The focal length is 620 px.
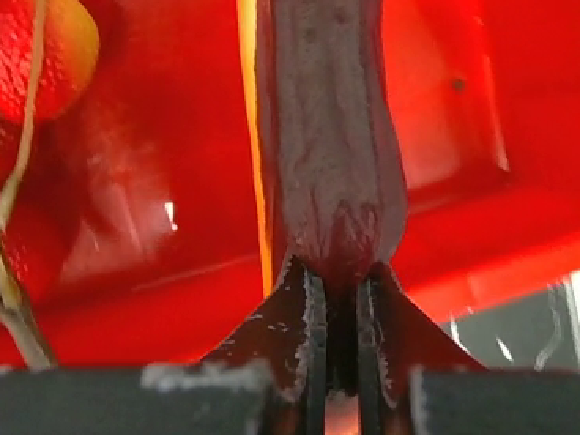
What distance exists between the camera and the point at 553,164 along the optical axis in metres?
0.233

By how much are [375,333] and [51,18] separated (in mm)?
154

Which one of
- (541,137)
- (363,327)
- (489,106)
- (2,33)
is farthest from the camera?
(489,106)

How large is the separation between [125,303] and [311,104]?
16.0cm

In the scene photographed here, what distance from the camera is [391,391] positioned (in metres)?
0.068

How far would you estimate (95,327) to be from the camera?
0.231 metres

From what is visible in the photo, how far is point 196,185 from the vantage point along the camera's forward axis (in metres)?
0.252

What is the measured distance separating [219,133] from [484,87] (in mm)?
115

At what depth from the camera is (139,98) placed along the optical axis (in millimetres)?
245

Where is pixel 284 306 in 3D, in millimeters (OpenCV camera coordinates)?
(-1, 14, 103)

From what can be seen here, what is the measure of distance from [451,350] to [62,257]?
0.189 meters

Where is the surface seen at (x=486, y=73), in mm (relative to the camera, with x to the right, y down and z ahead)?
(85, -63, 258)

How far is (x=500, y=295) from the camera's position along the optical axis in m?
0.195

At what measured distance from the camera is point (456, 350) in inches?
3.34

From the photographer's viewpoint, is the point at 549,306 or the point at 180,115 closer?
the point at 180,115

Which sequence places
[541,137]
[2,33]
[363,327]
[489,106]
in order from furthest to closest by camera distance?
[489,106], [541,137], [2,33], [363,327]

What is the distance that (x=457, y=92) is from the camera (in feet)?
0.852

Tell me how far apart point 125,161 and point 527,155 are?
16.3 cm

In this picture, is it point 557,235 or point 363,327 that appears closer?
point 363,327

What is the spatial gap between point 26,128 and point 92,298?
8.8cm

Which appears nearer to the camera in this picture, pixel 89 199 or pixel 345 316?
pixel 345 316

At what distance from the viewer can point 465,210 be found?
0.827 feet

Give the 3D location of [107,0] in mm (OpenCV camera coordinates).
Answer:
(-67, -81, 231)
